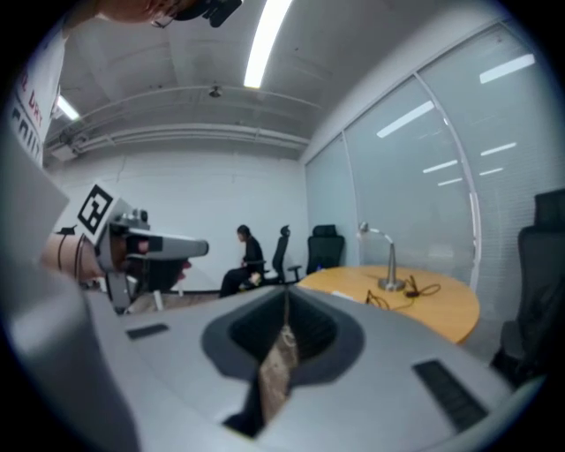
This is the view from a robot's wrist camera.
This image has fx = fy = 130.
If you measured straight from the lamp at pixel (x=392, y=274) to pixel (x=299, y=160) with a ruler, what would you get (feet)? Return JSON.
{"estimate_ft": 9.1}

Tell me whether the lamp at pixel (x=392, y=274) is closer to the camera than pixel (x=299, y=160). Return JSON.
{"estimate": true}

depth of pixel (x=260, y=262)
In feet, please. Return JSON.
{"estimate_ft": 5.2}

Tell me how much more distant pixel (x=290, y=129) is than pixel (x=199, y=260). In feet, please. Return JSON.
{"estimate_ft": 1.9}

Estimate depth: pixel (x=216, y=292). In feet, please. Return JSON.
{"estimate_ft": 6.7}

Could you tell me how far apart pixel (x=224, y=244) and pixel (x=199, y=260) really are (feet)? Return JSON.
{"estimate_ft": 1.7}

Please compute the straight-line distance between pixel (x=216, y=292) and pixel (x=290, y=129). In feet, please. Return JSON.
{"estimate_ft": 11.9}

What's the depth of pixel (x=224, y=244) in this frame (feet)? Return JSON.
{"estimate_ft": 7.2}

